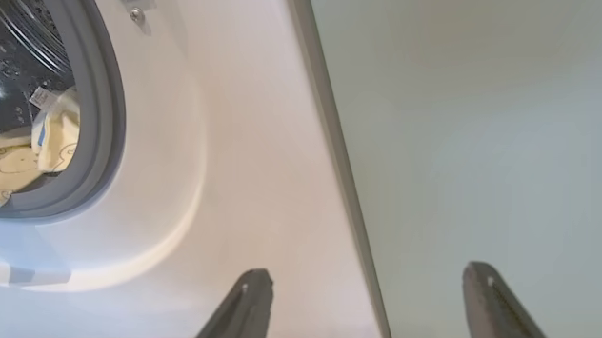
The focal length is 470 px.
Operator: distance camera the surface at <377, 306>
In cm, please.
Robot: 41.1 centimeters
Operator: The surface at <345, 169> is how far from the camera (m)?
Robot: 0.336 meters
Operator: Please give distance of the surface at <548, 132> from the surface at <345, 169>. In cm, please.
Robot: 13.8 centimeters
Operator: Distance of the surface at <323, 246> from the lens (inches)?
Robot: 14.7 inches
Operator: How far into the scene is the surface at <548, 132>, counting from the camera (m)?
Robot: 0.272 meters
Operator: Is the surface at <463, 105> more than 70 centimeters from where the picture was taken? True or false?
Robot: false
